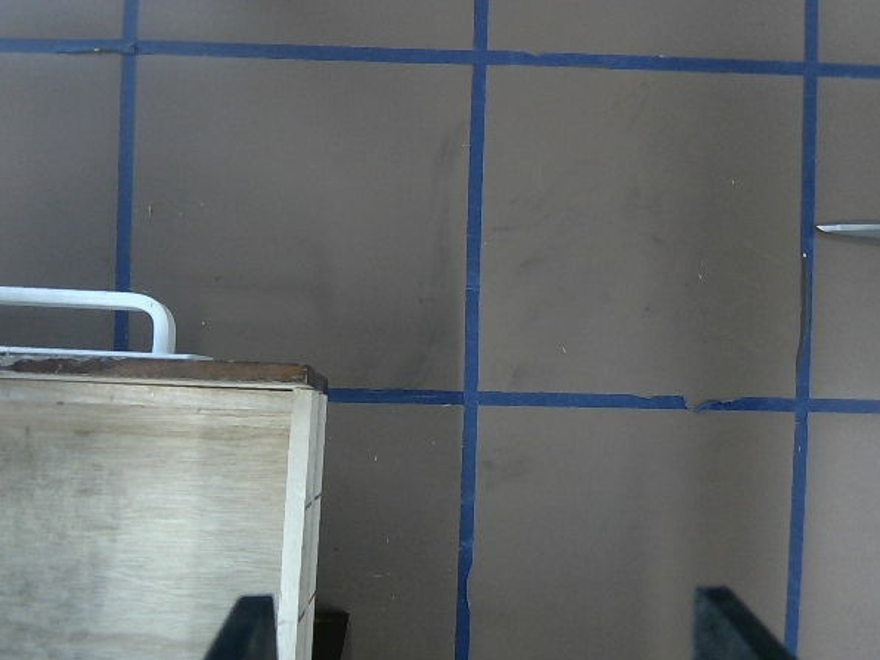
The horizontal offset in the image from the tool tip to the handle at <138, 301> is 159 millimeters to the left.
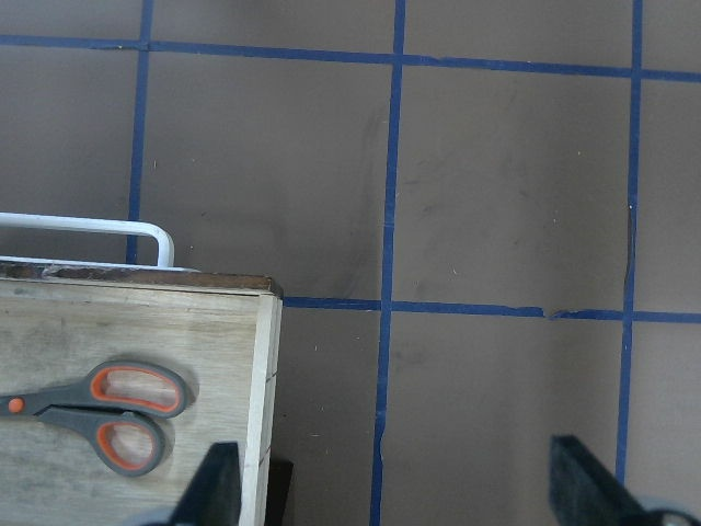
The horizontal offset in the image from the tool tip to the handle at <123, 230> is 174 millimeters to the left.
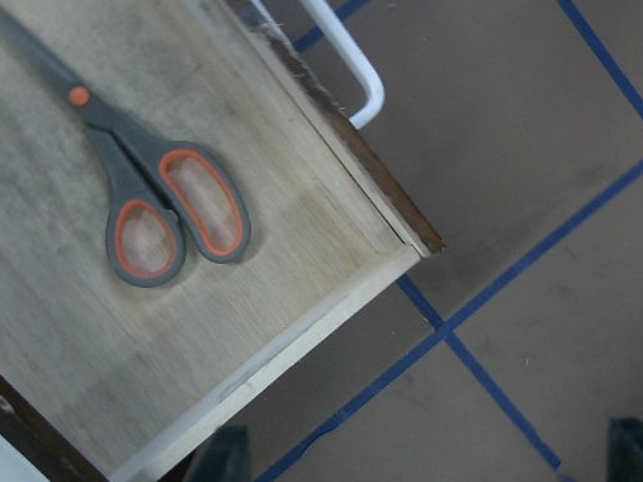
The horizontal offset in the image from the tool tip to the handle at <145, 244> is 143 millimeters to the left.
